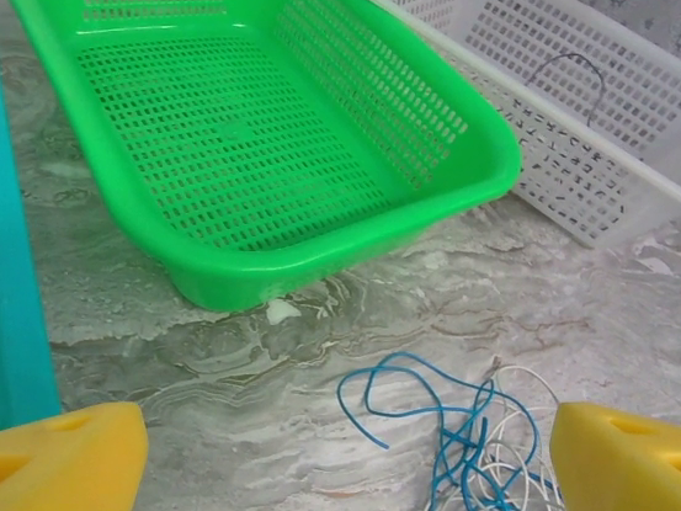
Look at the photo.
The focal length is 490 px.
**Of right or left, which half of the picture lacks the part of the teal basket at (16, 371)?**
right

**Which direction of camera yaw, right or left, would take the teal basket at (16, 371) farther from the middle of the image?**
right

